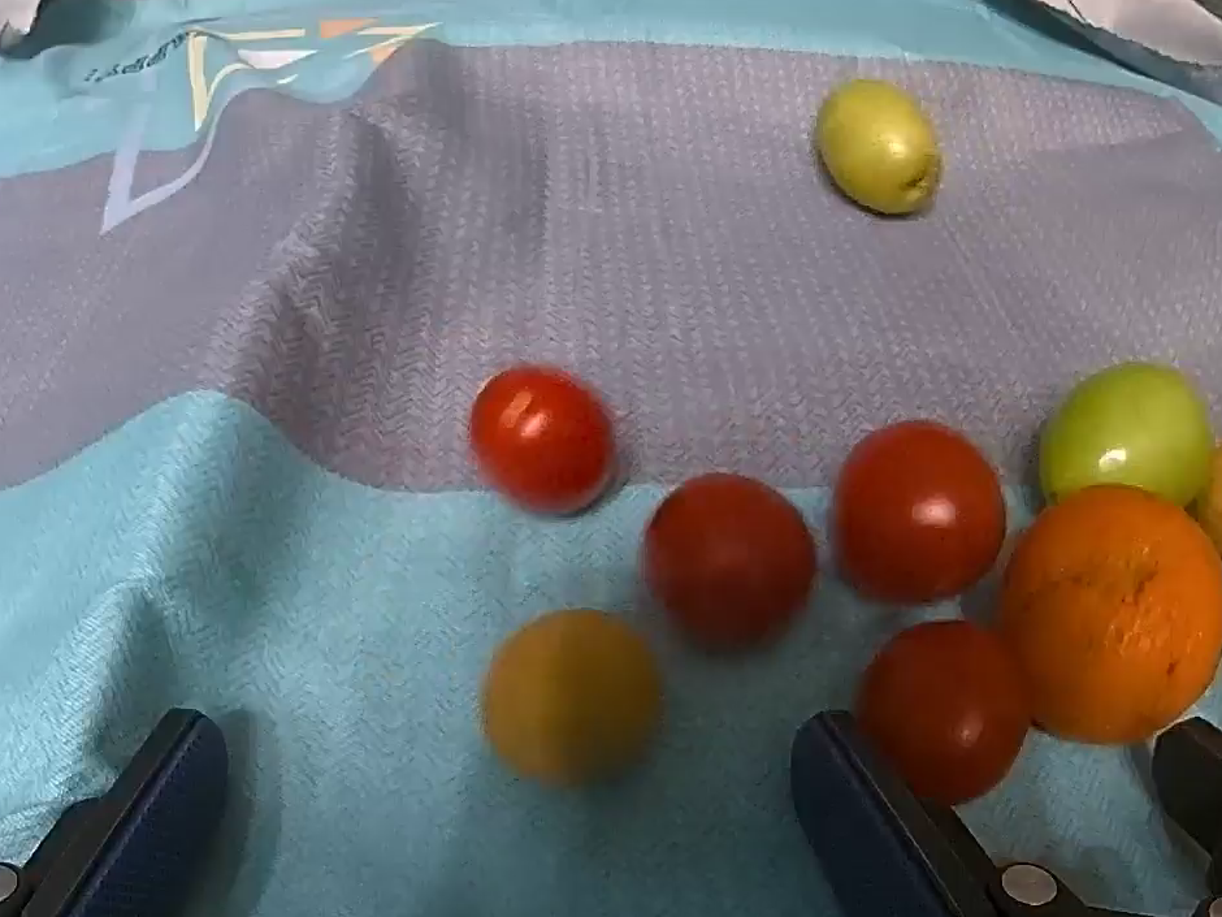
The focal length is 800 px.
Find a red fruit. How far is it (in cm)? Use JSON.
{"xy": [724, 546], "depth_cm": 12.0}
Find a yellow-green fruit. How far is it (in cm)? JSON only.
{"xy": [876, 142], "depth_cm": 18.2}
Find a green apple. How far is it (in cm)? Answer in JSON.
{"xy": [1136, 424], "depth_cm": 11.6}
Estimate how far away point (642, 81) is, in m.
0.223
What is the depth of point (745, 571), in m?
0.119
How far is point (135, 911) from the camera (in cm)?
7.6
